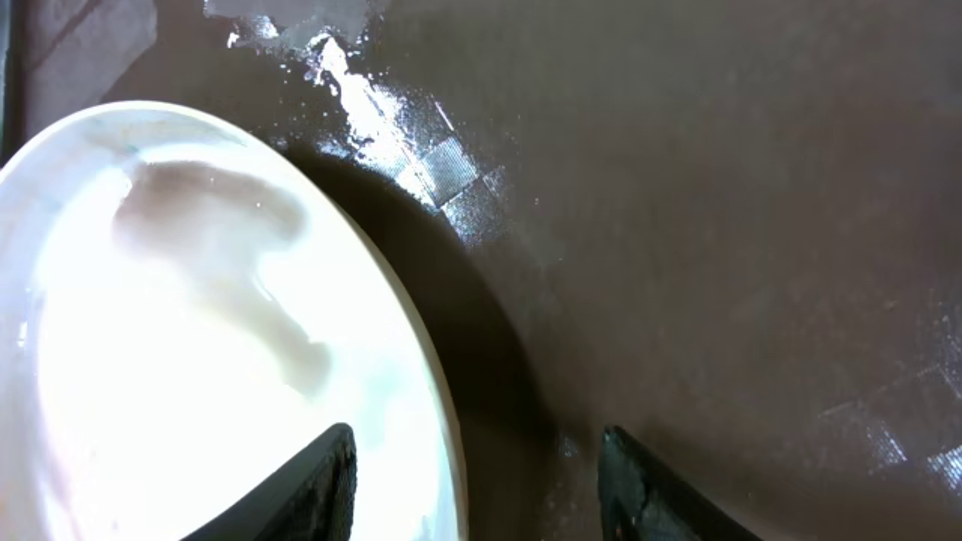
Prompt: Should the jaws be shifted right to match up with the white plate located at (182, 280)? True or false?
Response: False

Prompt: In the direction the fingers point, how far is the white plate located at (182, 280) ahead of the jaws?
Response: Roughly 47 millimetres

